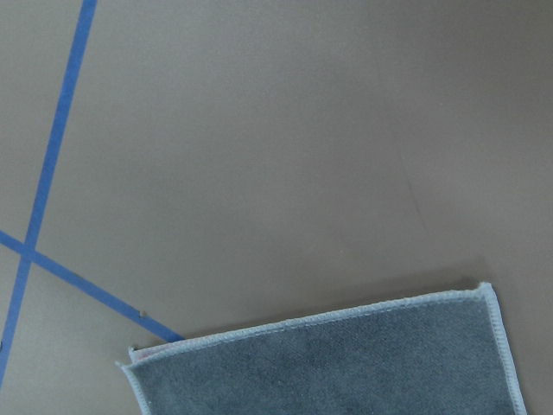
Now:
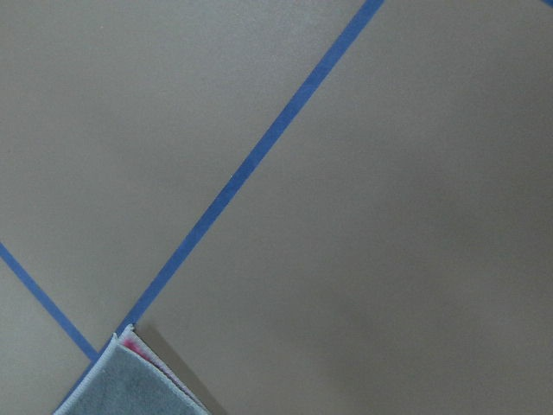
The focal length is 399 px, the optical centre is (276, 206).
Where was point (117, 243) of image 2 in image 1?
[2, 120]
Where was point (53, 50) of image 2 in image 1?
out of view
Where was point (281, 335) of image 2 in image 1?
[189, 146]
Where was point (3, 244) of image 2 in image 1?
out of view
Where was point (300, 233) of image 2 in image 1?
[173, 27]
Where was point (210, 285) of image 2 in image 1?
[104, 124]
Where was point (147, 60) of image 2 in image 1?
out of view
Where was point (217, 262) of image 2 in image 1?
[102, 96]
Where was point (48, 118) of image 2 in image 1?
out of view
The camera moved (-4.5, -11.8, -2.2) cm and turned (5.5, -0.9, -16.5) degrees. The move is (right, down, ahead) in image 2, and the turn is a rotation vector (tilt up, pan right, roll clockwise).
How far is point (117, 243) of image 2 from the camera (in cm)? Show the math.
In image 1: (2, 120)
Lens distortion: small
Corrected for the turn = (2, 120) rotated by (-5.5, 0.9, 16.5) degrees = (47, 89)
Shift in y = 89 − 243 = -154 px
Pixels from centre = 89 − 206 = -117 px
Depth = (focal length × move down − pixels from centre × move ahead) / shift = (399 × (-11.8) − (-117) × (-2.2)) / (-154) = (-4708.2 − 257.4) / (-154) = -4965.6 / (-154) = 32.2 cm
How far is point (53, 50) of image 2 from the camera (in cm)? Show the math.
In image 1: out of view, so can't triangulate
Depth by eye ≈ 33.6 cm
